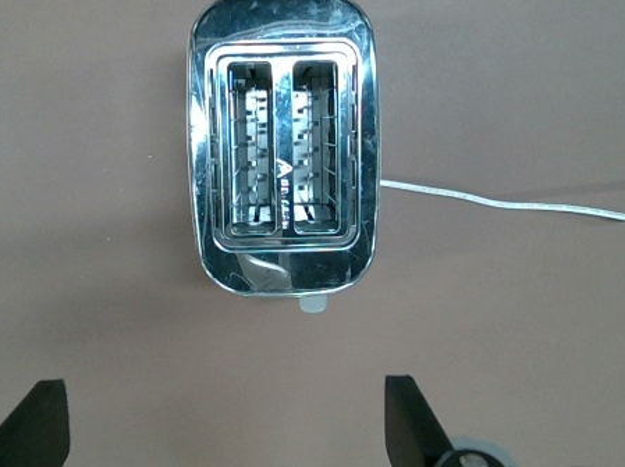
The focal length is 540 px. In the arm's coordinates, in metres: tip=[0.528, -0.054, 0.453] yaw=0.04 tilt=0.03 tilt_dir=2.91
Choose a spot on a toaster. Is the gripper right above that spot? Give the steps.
Toaster: at (283, 163)
Going straight down, the gripper lands at: (257, 225)
Error right in the image: about 0.022 m
Error up in the image: about 0.052 m
Image right, in the arm's axes = (cos(yaw), sin(yaw)) = (cos(0.04), sin(0.04)) = (0.999, 0.040)
Image up, in the arm's axes = (-sin(yaw), cos(yaw)) = (-0.040, 0.999)
Move = error right * image right + error up * image up = 0.022 * (0.999, 0.040) + 0.052 * (-0.040, 0.999) = (0.020, 0.053) m
Goal = tip + move = (0.528, -0.054) + (0.020, 0.053) = (0.548, -0.001) m
Distance to move = sqrt(0.020^2 + 0.053^2) = 0.057 m
Lined up (within 0.02 m)? 0.057 >= 0.02, so no
